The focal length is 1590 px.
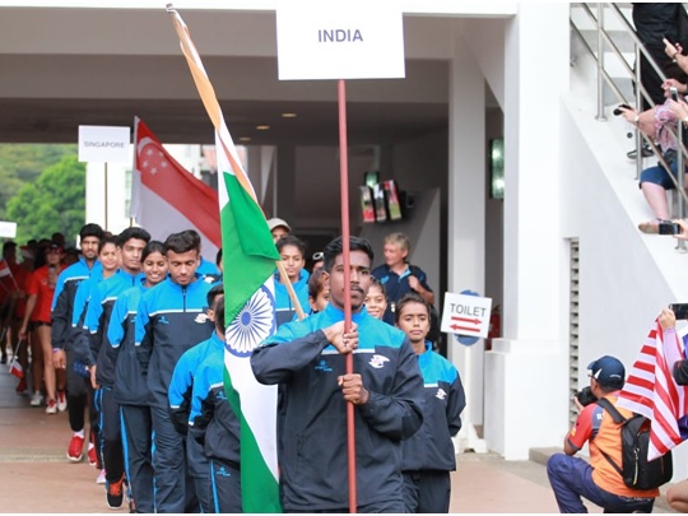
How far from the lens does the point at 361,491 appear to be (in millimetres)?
6251

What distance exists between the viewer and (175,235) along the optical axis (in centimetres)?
964

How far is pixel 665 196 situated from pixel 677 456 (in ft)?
7.23

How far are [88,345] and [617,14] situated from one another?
5974mm

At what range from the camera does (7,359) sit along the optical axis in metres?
28.8

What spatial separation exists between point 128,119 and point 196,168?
37.5m

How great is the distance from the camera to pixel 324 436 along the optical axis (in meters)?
6.20

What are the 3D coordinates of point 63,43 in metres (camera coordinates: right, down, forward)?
(-2.87, -2.19, 16.26)

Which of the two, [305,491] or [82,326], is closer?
[305,491]

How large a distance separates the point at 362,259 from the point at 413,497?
1808mm

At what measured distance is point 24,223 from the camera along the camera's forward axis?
246ft

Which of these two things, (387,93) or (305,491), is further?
(387,93)

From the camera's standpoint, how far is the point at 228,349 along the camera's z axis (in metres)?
7.40

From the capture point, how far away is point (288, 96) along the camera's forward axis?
19.3m

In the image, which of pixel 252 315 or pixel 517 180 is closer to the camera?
pixel 252 315

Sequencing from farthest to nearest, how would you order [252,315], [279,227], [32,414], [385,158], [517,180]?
[385,158] → [32,414] → [517,180] → [279,227] → [252,315]

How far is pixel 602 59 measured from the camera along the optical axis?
14.0 meters

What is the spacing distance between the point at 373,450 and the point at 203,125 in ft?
60.3

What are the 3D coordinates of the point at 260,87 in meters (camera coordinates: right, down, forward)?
(-1.00, -2.05, 19.13)

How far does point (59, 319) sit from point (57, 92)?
217 inches

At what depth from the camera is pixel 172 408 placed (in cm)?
848

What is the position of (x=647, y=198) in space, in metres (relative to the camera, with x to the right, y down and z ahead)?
(2.34, -0.46, 12.30)

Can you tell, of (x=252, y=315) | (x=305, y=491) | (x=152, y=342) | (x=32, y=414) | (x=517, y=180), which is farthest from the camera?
(x=32, y=414)
